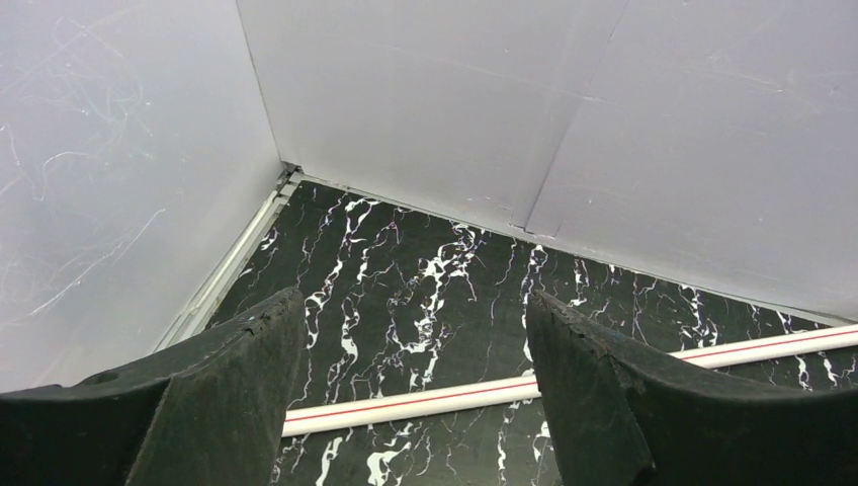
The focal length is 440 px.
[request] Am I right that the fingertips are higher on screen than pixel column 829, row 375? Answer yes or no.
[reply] Yes.
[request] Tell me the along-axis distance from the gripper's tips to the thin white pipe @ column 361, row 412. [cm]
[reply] Estimated 8.0 cm.
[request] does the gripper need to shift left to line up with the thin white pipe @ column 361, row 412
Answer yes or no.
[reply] yes
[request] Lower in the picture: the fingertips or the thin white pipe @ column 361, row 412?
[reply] The thin white pipe @ column 361, row 412 is lower in the picture.
